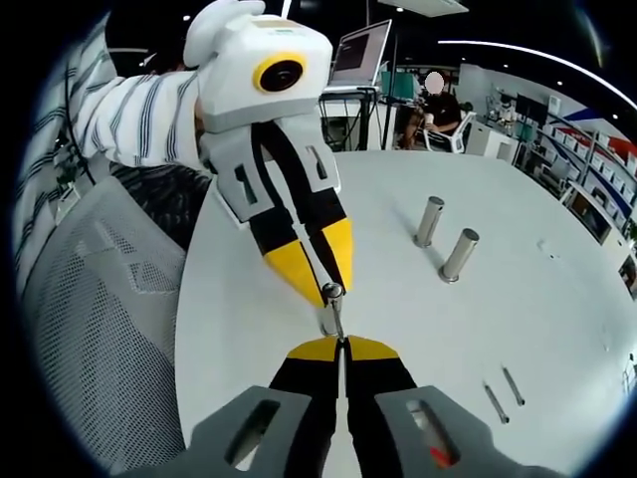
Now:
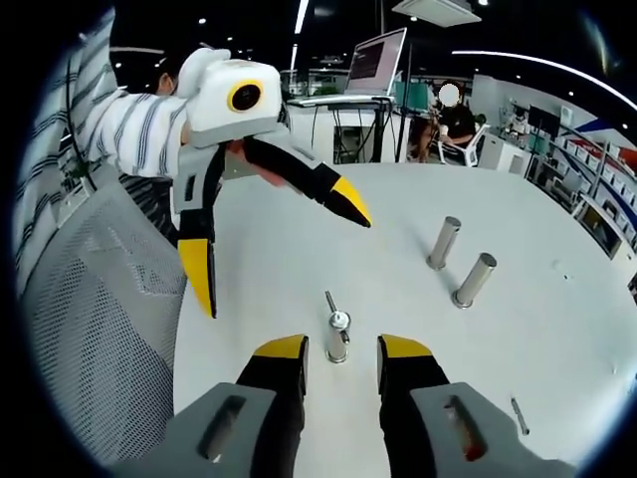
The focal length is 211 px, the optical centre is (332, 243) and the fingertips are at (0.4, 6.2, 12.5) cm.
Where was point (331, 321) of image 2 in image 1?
[324, 292]
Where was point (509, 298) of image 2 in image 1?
[494, 272]
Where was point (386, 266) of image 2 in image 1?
[374, 245]
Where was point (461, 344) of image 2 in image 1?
[449, 316]
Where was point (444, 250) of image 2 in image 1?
[429, 229]
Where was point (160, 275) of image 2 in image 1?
[163, 270]
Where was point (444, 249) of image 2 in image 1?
[429, 228]
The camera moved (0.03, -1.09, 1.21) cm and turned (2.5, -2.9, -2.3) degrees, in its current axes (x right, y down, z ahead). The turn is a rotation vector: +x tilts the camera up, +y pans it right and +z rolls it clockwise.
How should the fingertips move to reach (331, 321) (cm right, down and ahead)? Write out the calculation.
Same point in image 1: (324, 292)
Lens distortion: too large to triangulate
Estimated depth ≈ 11.9 cm
Right of the camera ≈ 0.0 cm
Down from the camera ≈ 4.6 cm
Offset = (right, down, depth) − fingertips = (0.0, 4.6, 11.9) − (0.4, 6.2, 12.5) = (-0.4, -1.6, -0.6) cm
Would the fingertips close on that exact spot? maybe
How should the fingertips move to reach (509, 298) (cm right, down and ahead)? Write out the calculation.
Same point in image 1: (494, 272)
Lens distortion: too large to triangulate
Estimated depth ≈ 18.9 cm
Right of the camera ≈ 22.3 cm
Down from the camera ≈ 6.9 cm
Offset = (right, down, depth) − fingertips = (22.3, 6.9, 18.9) − (0.4, 6.2, 12.5) = (21.9, 0.7, 6.4) cm
Would the fingertips close on that exact spot? no
